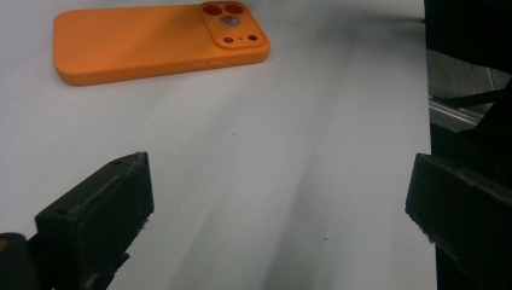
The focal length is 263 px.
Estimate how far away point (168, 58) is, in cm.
18.3
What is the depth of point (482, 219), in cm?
6.4
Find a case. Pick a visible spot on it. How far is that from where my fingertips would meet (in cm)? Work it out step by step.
Where the fingertips would meet: pixel (278, 162), depth ≈ 11.4 cm
Case: pixel (157, 41), depth ≈ 19.2 cm
Forward = object depth − fingertip depth = 19.2 − 11.4 = 7.8 cm
Right of the fingertips ≈ -8.2 cm
Down from the fingertips ≈ -8.4 cm
Distance = √(forward² + right² + down²) = √(7.8² + (-8.2)² + (-8.4)²) = 14.1 cm
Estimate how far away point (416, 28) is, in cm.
29.5
